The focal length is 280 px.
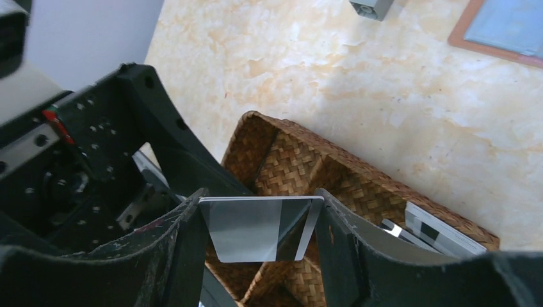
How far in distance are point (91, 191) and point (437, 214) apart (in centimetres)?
22.6

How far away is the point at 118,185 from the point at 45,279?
0.534ft

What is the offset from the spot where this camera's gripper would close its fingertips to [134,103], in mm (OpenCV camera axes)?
(-79, -52, 17)

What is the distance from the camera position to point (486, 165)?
243mm

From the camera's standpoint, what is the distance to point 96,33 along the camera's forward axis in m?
0.57

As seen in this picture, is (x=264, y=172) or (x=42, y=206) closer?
(x=42, y=206)

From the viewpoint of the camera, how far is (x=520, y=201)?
0.746ft

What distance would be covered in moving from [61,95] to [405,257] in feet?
0.57

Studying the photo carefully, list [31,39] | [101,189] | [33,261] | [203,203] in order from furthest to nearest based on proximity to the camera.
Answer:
[31,39]
[101,189]
[203,203]
[33,261]

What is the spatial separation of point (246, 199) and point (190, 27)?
501 mm

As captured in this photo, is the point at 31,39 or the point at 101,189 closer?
the point at 101,189

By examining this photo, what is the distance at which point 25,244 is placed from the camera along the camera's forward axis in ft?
0.36

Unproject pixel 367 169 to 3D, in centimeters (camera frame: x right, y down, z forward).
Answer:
(9.0, 1.3, 25.8)

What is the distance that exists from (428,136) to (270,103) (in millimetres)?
205

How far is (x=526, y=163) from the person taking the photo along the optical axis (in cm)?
22.7

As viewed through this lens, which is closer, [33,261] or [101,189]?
[33,261]

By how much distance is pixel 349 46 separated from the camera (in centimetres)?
32.9

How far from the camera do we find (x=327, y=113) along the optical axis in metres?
0.34

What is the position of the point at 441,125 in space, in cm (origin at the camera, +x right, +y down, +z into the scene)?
(16.4, -2.9, 26.6)

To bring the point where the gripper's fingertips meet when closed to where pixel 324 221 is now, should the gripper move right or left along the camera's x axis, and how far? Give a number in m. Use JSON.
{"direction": "right", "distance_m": 0.027}

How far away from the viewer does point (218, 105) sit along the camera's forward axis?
1.492ft

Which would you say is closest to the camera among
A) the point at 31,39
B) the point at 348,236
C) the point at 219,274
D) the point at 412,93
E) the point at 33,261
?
the point at 33,261

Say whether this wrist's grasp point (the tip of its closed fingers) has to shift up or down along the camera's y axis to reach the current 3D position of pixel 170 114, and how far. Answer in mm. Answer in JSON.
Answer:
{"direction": "up", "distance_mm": 47}

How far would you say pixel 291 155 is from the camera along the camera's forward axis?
1.187ft

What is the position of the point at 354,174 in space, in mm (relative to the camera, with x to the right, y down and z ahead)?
(93, 21, 311)

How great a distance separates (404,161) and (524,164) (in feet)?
0.30

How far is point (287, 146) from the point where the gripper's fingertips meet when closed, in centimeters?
22.1
